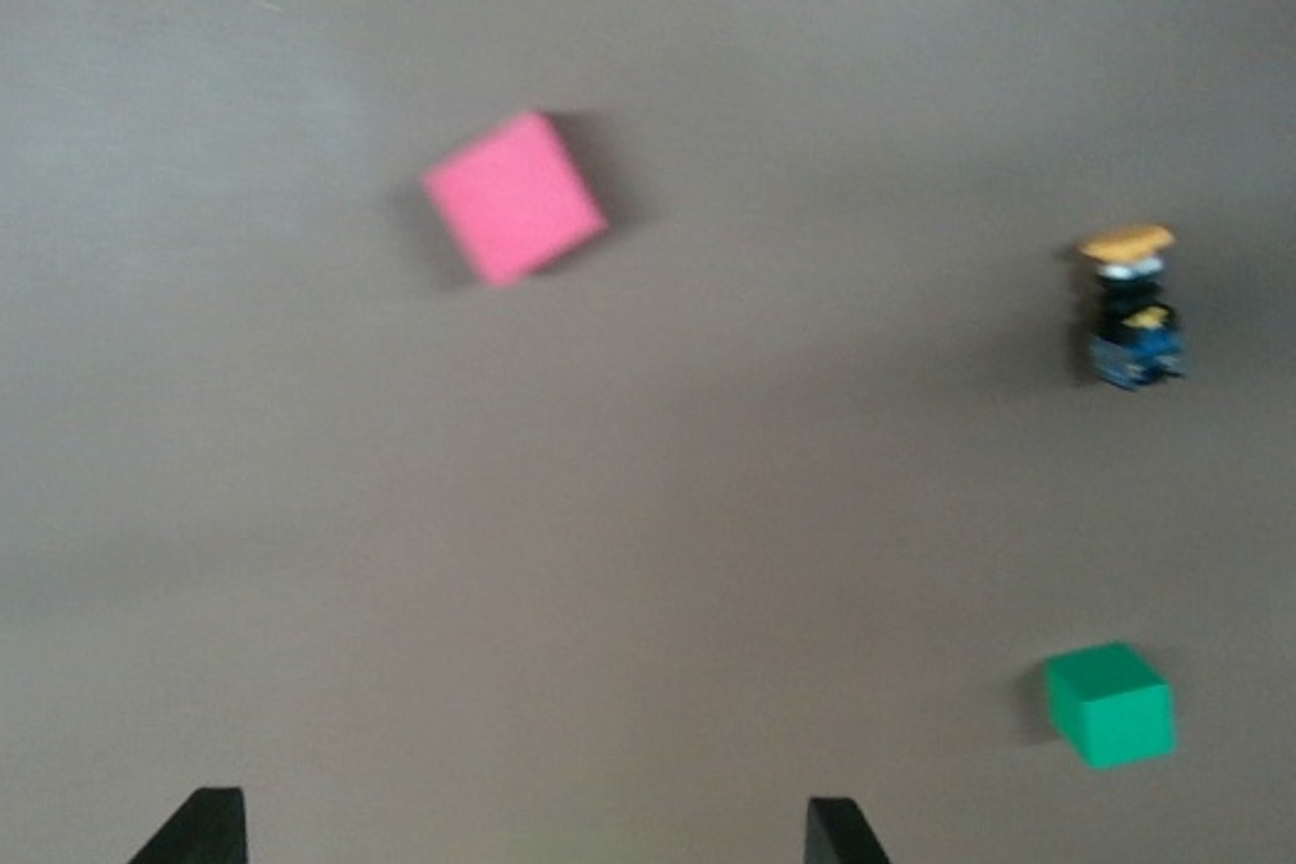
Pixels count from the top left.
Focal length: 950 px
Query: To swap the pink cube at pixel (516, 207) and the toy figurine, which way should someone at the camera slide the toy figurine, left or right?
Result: left
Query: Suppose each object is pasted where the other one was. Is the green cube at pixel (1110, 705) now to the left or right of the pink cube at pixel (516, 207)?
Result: left
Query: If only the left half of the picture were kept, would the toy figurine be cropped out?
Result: yes
